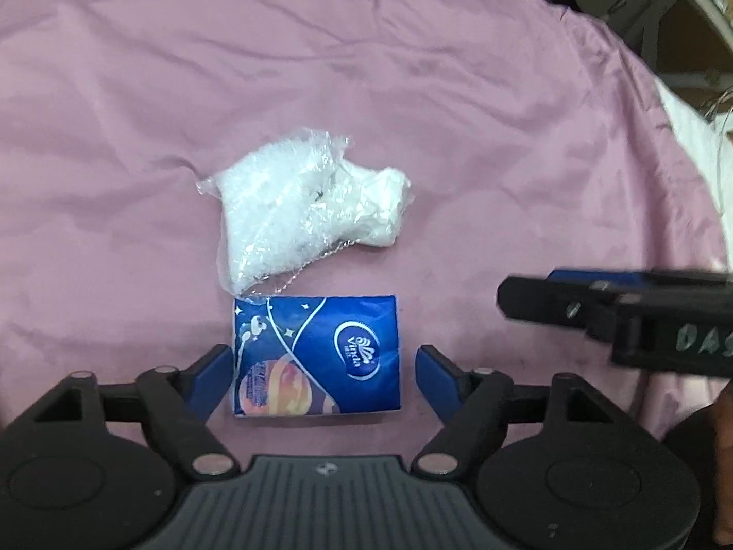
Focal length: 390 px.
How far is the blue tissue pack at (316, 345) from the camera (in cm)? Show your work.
True size ≈ 4.8 cm
Endpoints: (316, 297), (316, 414)
Size in pixels = 414 − 297 = 117 px
Distance = focal length × true size ÷ size in pixels = 390 × 4.8 ÷ 117 = 16.0 cm
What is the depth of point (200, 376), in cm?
10.9
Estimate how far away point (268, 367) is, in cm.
14.6
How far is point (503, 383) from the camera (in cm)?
8.9
